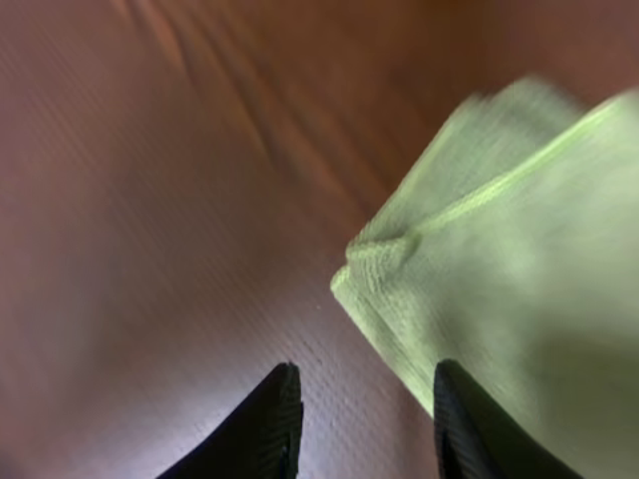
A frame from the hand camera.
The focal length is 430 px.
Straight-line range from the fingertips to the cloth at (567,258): 117 millimetres.
